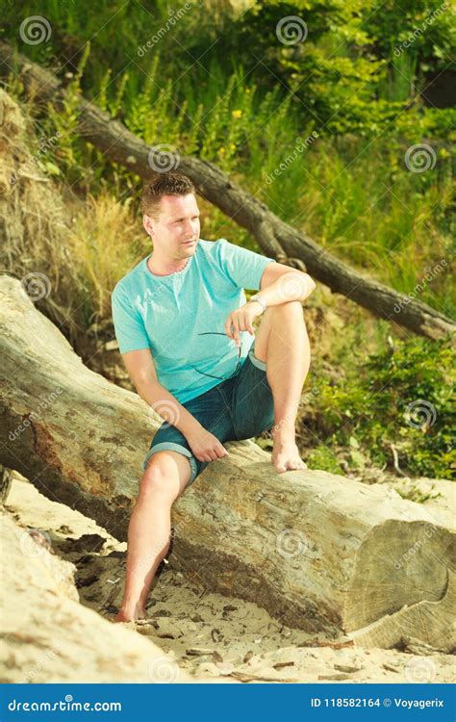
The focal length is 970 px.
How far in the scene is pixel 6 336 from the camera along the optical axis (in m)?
4.88

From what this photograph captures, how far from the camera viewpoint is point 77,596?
3.72 m

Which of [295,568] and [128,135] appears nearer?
[295,568]

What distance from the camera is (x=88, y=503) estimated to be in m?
4.43

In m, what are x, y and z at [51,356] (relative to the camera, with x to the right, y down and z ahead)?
(-0.88, -0.02, 4.83)

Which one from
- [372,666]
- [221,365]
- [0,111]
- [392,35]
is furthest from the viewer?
[392,35]

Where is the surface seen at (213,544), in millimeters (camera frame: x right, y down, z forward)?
(-62, 758, 4000)

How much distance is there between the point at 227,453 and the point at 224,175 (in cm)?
425

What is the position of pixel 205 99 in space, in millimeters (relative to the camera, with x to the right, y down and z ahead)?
(-221, -2550, 9438)

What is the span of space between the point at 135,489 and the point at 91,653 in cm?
128

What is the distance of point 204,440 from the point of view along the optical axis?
13.1 feet

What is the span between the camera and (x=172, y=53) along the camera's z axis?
9812mm

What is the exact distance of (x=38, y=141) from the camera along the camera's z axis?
7.57m

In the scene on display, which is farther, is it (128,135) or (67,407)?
(128,135)

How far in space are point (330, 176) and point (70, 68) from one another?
8.80 ft

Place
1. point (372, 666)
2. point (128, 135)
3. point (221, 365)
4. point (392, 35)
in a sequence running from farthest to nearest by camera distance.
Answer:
point (392, 35) → point (128, 135) → point (221, 365) → point (372, 666)

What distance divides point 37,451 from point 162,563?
0.79 metres

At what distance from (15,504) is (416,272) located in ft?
15.0

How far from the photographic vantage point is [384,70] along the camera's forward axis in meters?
11.0

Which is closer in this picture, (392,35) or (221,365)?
(221,365)

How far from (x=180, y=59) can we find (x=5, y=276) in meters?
5.04

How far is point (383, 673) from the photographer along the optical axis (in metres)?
3.44

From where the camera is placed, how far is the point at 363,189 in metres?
9.45
